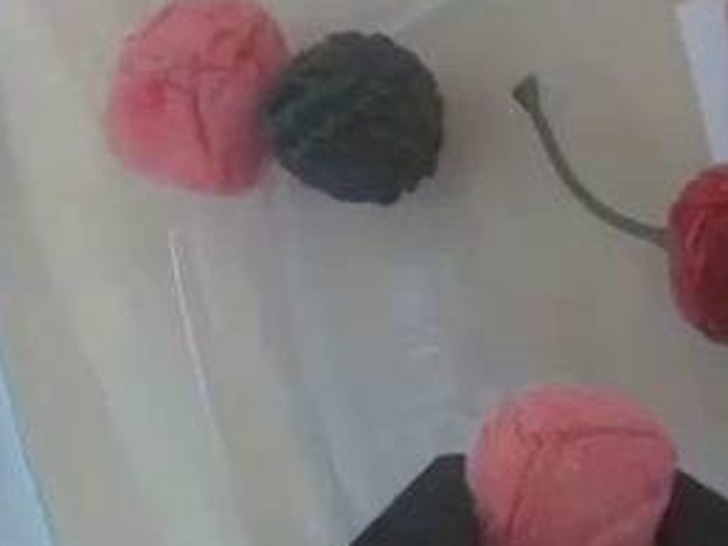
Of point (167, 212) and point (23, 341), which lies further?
point (23, 341)

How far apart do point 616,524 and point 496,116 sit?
70mm

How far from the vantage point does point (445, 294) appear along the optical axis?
14.2cm

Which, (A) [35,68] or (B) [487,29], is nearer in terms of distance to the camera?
(B) [487,29]

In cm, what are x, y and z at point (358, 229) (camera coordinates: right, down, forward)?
(0.0, -0.7, 14.9)

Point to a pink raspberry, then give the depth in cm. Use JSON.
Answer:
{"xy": [569, 510], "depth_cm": 8.6}

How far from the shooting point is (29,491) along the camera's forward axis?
0.190 m

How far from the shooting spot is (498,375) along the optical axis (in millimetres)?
138

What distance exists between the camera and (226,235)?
0.162 m

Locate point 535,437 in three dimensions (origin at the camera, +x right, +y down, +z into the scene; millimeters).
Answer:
(18, 17, 91)

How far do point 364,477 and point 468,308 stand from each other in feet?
0.114

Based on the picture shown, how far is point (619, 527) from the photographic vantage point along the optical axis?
0.277 ft

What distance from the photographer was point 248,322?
0.528 ft

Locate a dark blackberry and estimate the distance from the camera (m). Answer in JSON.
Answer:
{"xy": [358, 113], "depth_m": 0.118}

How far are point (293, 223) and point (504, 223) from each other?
3.7 cm

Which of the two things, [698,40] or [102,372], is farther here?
[102,372]

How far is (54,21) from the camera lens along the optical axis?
0.178 meters

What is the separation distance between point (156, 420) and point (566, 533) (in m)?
0.105

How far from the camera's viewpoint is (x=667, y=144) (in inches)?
4.85
